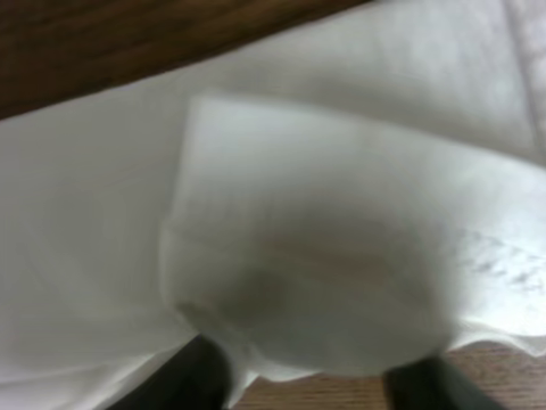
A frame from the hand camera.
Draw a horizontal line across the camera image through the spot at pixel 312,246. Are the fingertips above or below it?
Below.
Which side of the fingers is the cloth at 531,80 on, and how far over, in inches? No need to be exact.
2 in to the right.
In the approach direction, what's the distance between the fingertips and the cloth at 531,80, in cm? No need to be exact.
Roughly 1 cm.
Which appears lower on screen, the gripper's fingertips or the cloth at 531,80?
The gripper's fingertips.
